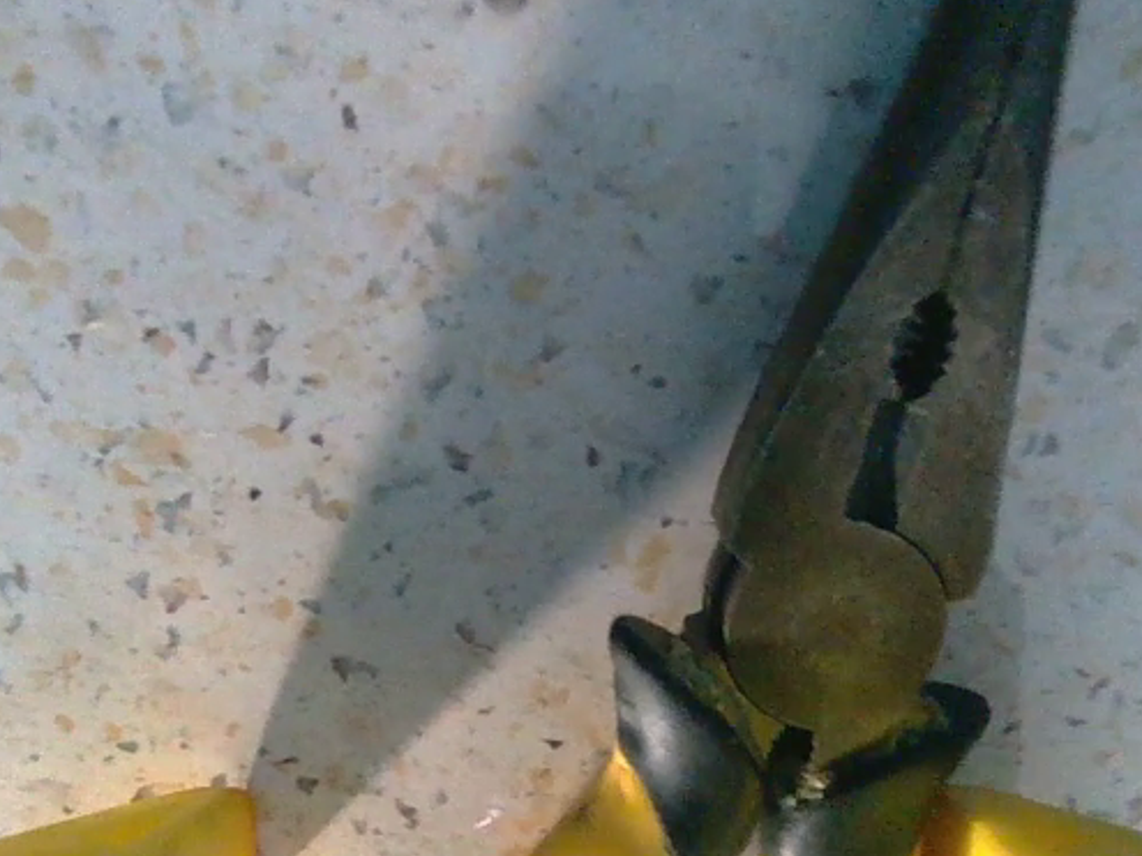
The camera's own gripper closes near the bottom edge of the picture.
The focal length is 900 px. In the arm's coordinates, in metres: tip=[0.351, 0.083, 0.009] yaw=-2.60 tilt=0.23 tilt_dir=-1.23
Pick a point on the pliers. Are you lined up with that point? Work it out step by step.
Pliers: pixel (870, 481)
Going straight down, the gripper lands at: (581, 831)
Error right in the picture ≈ 0.023 m
Error up in the picture ≈ 0.040 m
Picture right, in the arm's axes = (cos(yaw), sin(yaw)) = (cos(-2.60), sin(-2.60)) = (-0.857, -0.516)
Picture up, in the arm's axes = (-sin(yaw), cos(yaw)) = (0.516, -0.857)
Move = error right × picture right + error up × picture up = 0.023 × (-0.857, -0.516) + 0.040 × (0.516, -0.857) = (0.001, -0.046) m
Goal = tip + move = (0.351, 0.083) + (0.001, -0.046) = (0.352, 0.037) m
Distance to move = √(0.001² + (-0.046)²) = 0.046 m
Lined up (within 0.02 m)? 0.046 ≥ 0.02, so no
